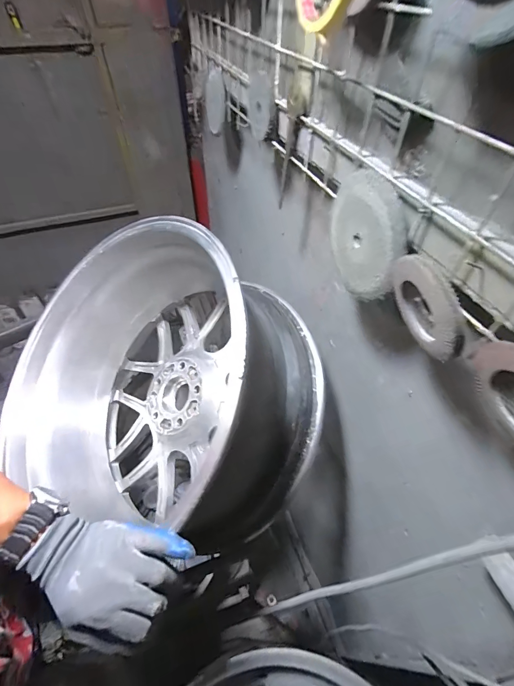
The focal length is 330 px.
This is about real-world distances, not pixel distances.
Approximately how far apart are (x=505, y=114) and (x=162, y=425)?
588mm

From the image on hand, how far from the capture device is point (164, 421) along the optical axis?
0.598 metres

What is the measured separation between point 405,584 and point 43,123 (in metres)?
1.766

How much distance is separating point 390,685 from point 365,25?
998 millimetres

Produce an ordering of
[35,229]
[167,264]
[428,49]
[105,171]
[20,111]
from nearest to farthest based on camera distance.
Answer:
[428,49], [167,264], [20,111], [35,229], [105,171]

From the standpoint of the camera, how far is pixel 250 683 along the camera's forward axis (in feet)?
1.710

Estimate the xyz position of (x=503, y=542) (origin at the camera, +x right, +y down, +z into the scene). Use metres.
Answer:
(0.177, 0.143, 0.239)

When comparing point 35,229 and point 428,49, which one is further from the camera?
point 35,229

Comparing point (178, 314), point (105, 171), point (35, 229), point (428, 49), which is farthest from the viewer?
point (105, 171)

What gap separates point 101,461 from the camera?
25.69 inches

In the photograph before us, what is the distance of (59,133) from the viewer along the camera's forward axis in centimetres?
131.5

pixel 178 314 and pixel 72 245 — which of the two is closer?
pixel 178 314

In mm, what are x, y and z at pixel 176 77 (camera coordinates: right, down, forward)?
(-280, -923, 1161)

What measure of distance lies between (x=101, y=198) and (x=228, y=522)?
1743mm

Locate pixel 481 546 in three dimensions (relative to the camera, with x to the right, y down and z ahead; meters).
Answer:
(0.171, 0.155, 0.254)

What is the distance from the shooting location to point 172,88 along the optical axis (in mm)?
1207

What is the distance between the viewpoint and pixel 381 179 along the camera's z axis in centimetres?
31.0

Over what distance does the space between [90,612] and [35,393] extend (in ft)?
1.355

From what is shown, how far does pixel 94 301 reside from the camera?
24.47 inches

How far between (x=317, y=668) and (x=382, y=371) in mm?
461

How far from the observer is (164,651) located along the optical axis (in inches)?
32.05

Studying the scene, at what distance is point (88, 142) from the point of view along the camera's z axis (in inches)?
55.39

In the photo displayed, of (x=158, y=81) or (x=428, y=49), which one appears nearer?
(x=428, y=49)
